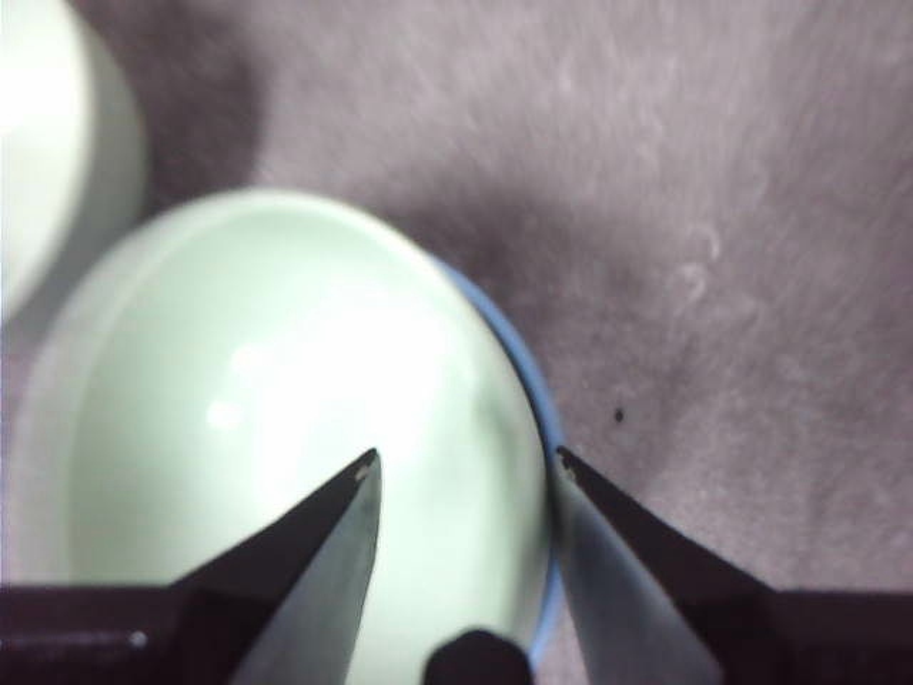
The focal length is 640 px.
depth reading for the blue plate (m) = 0.16
